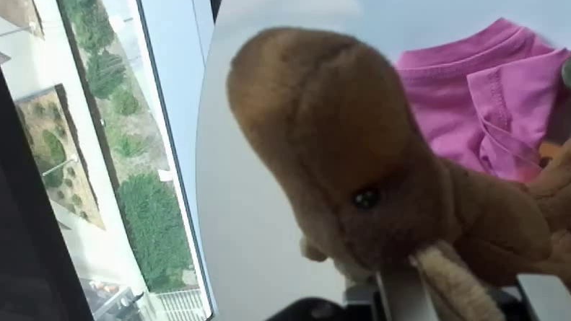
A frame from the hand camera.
In terms of distance from the camera, by what margin does the spot at pixel <192, 2> exceed the spot at pixel <463, 299>? Use a full sentence.
The spot at pixel <192, 2> is more remote from the camera than the spot at pixel <463, 299> by 135.4 cm.
In terms of distance from the camera, by what margin does the spot at pixel <520, 240> exceed the spot at pixel <478, 284>? Use a full sentence.
The spot at pixel <520, 240> is more remote from the camera than the spot at pixel <478, 284> by 2.6 cm.
In terms of distance from the camera, by what margin does the spot at pixel <221, 304> exceed the spot at pixel <349, 23>? Use a full sentence.
The spot at pixel <221, 304> is more remote from the camera than the spot at pixel <349, 23> by 20.2 cm.
Tell me how far into the scene the spot at pixel <380, 141> sits, measured from the camera. Use a full sentence.
The estimated depth of the spot at pixel <380, 141> from the camera is 12.6 cm.
how far is the spot at pixel <520, 240> from the spot at pixel <221, 304> in real life
Use a full sentence.
The distance of the spot at pixel <221, 304> from the spot at pixel <520, 240> is about 45.3 cm.
